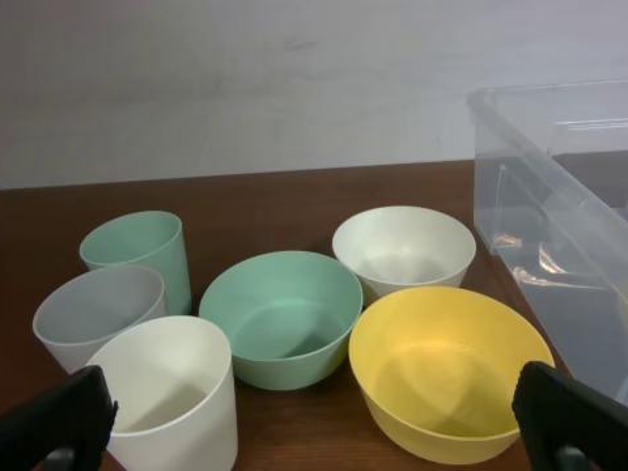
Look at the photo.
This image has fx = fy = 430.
### To get to the yellow bowl located at (442, 346), what vertical direction in the photo does the white bowl located at (404, 246) need to move in?
A. down
B. up
A. down

### Does the white cup located at (109, 300) appear to the left or to the right of the white bowl located at (404, 246) in the frame?
A. left
B. right
A. left

### In terms of the image's left and right, which way does the yellow bowl located at (442, 346) go to reach the white cup located at (109, 300)?
A. right
B. left
B. left

### Would the gripper's fingertips pass the white bowl located at (404, 246) on a forward move of 20 centimetres?
A. No
B. Yes
A. No

